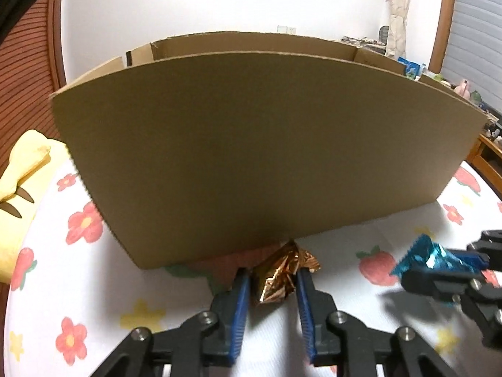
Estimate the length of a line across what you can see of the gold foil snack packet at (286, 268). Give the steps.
True size ~ 4.0 cm
Opposite edges: (254, 293), (310, 252)
Size in the image = sqrt((310 - 254)**2 + (293 - 252)**2) = 69 px
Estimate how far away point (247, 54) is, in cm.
5.5
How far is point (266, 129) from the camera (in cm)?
8.1
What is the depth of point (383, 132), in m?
0.100
